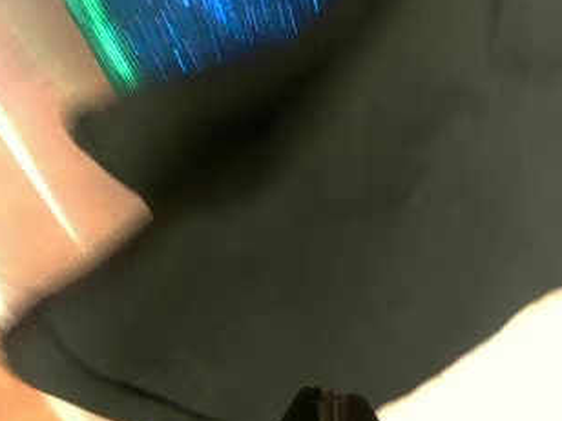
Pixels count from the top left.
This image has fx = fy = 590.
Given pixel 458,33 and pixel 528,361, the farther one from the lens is pixel 528,361.
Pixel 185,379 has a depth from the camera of 21.6 cm.
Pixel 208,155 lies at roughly 20.9 cm from the camera.
